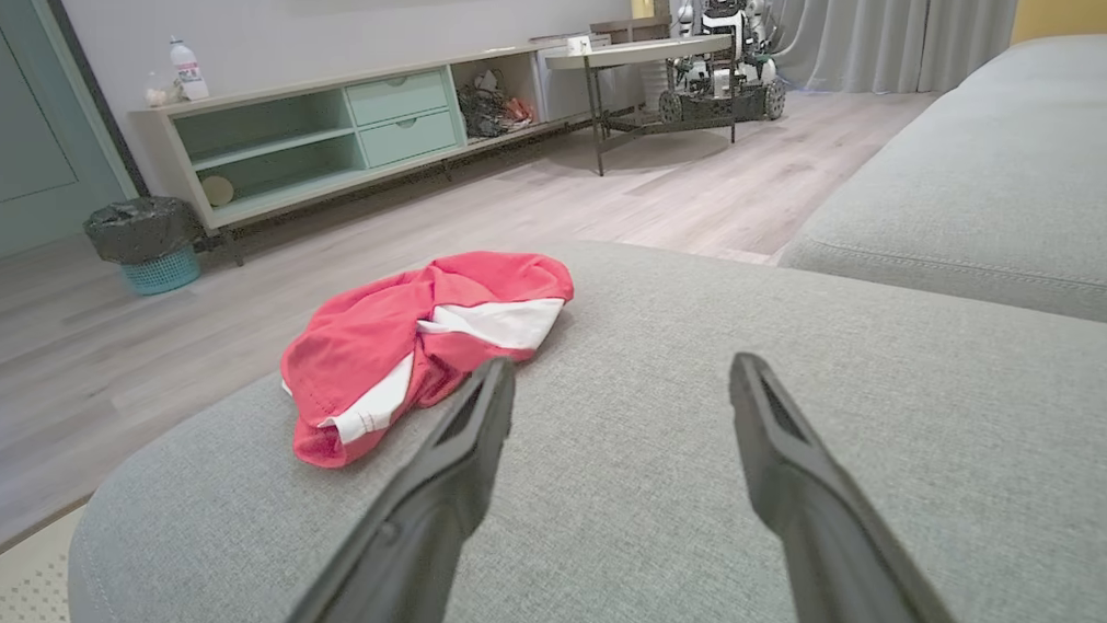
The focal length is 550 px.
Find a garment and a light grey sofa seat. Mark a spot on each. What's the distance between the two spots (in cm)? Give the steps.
Garment: pixel (395, 339), depth: about 34.7 cm
Light grey sofa seat: pixel (1076, 452), depth: about 23.6 cm
Gap in the image plane: about 34.4 cm
Depth gap = 34.7 - 23.6 = 11.1 cm
Straight-line distance = sqrt(gap in the image plane^2 + depth gap^2) = sqrt(34.4^2 + 11.1^2) = 36.1 cm
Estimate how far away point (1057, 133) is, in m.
0.739
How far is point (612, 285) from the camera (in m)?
0.467
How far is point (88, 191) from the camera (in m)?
2.163
